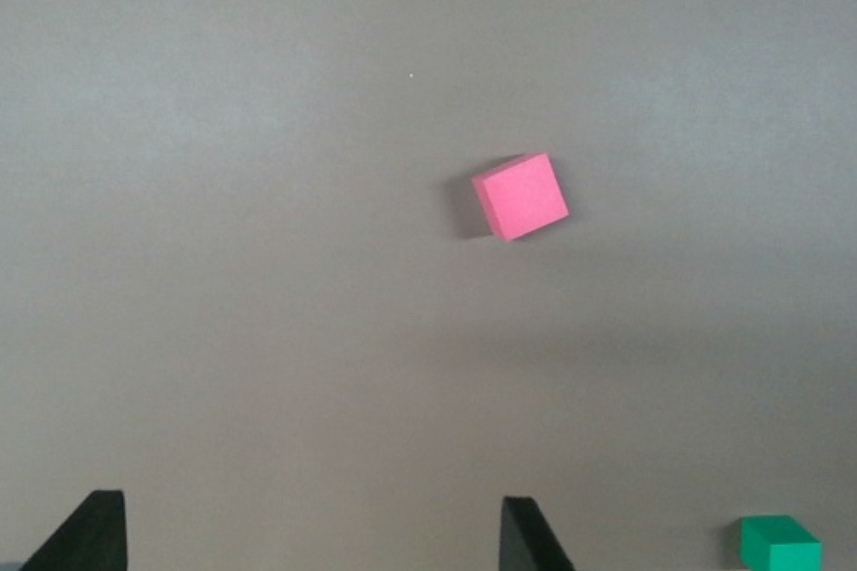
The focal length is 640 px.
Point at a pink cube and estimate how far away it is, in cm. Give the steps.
Pixel: (518, 193)
Edges: (484, 210), (557, 182)
Size in the image = √((557 − 484)² + (210 − 182)²) = 78 px
Real size ≈ 6.7 cm
Distance from the camera = focal length × real size ÷ size in the image = 640 × 6.7 ÷ 78 = 55.0 cm
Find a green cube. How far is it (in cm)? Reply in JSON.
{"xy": [782, 552], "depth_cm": 62.7}
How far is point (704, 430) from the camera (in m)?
0.652
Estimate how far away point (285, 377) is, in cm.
65.5
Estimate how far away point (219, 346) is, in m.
0.650
